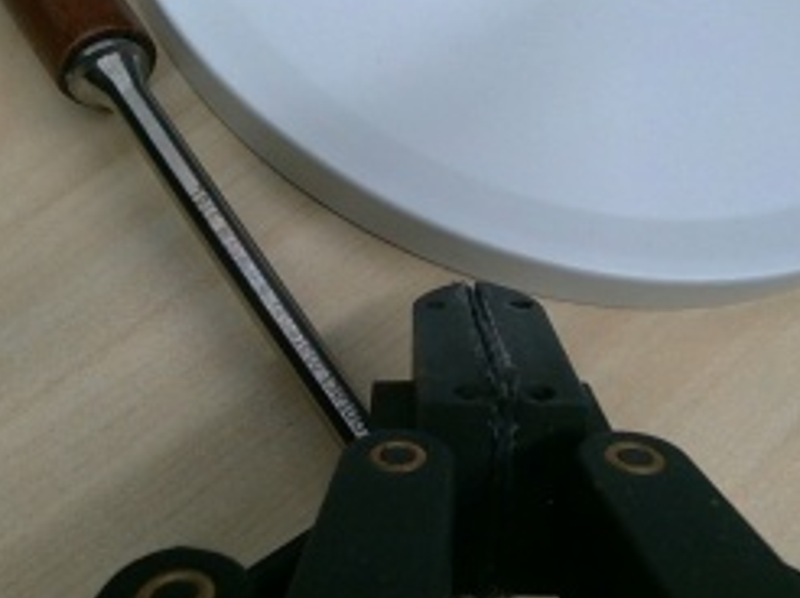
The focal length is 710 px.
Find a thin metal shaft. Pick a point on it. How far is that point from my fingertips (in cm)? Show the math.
Where the fingertips would meet: pixel (470, 346), depth ≈ 11.4 cm
Thin metal shaft: pixel (105, 79), depth ≈ 11.9 cm
Forward = object depth - fingertip depth = 11.9 - 11.4 = 0.5 cm
Right of the fingertips ≈ -6.1 cm
Down from the fingertips ≈ -4.5 cm
Total distance = √(forward² + right² + down²) = √(0.5² + (-6.1)² + (-4.5)²) = 7.6 cm
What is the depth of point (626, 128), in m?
0.133
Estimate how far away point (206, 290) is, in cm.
12.0
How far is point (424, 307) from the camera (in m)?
0.094
